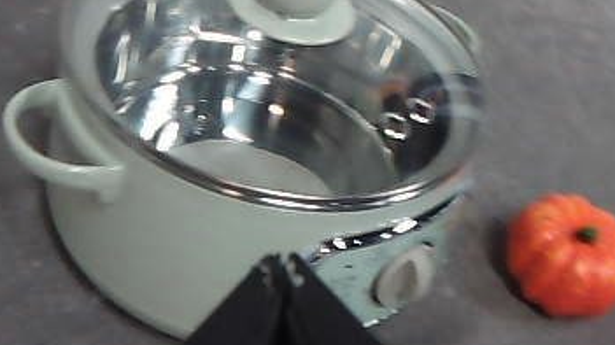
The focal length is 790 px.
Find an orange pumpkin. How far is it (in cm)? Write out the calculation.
Position in the image: (573, 258)
Opposite edges: (573, 195), (573, 314)
Apparent size = 314 - 195 = 119 px
Real size ≈ 7.6 cm
Distance = focal length × real size / apparent size = 790 × 7.6 / 119 = 50.5 cm
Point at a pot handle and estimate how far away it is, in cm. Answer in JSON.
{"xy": [102, 179], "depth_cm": 37.2}
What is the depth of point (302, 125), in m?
0.55
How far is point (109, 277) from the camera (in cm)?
42.1
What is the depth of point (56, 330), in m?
0.44
